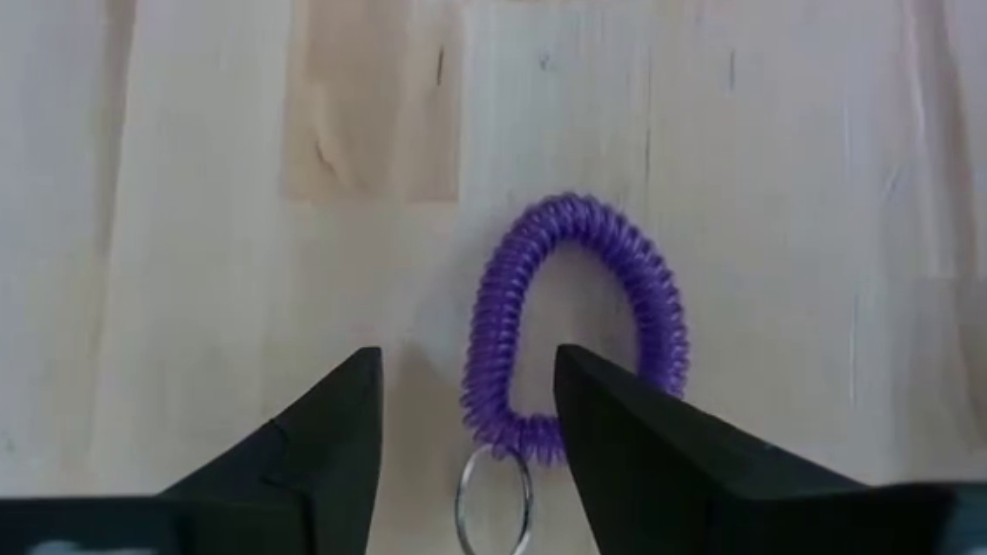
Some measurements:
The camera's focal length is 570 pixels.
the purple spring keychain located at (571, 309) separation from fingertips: 29 mm
